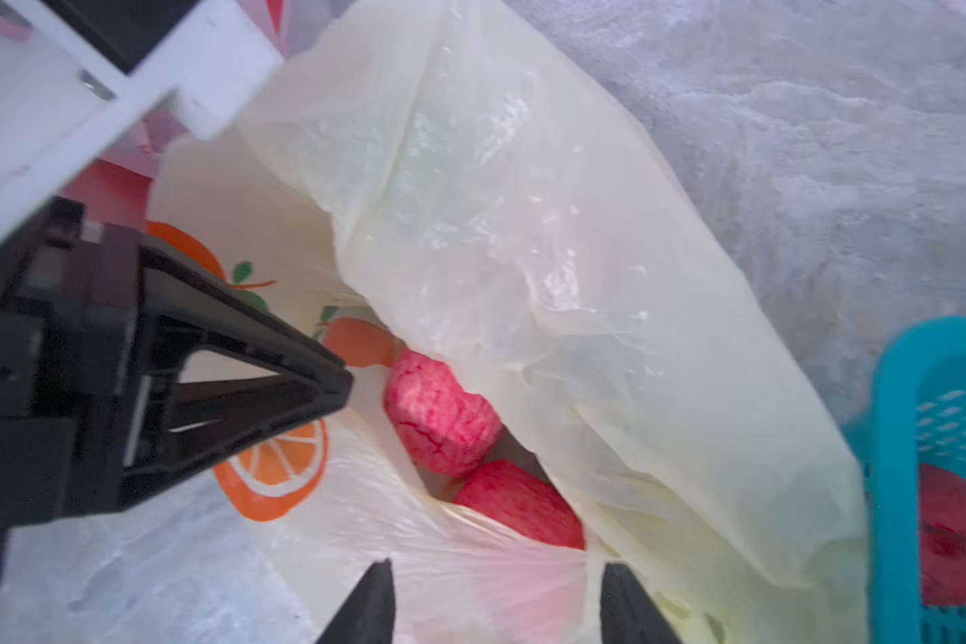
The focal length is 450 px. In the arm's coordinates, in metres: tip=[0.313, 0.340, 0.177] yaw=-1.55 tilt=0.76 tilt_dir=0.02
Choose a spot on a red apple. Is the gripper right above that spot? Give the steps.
Red apple: pixel (520, 499)
Spot straight below the gripper: (511, 533)
Gap right in the image ≈ 0.004 m
Gap up in the image ≈ 0.013 m
Image right, in the arm's axes = (cos(yaw), sin(yaw)) = (cos(-1.55), sin(-1.55)) = (0.021, -1.000)
Image up, in the arm's axes = (-sin(yaw), cos(yaw)) = (1.000, 0.021)
Move = gap right * image right + gap up * image up = 0.004 * (0.021, -1.000) + 0.013 * (1.000, 0.021) = (0.013, -0.004) m
Target = tip + move = (0.313, 0.340) + (0.013, -0.004) = (0.326, 0.336) m
Length of the move = sqrt(0.013^2 + (-0.004)^2) = 0.014 m
Lined up (within 0.02 m)? 0.014 < 0.02, so yes
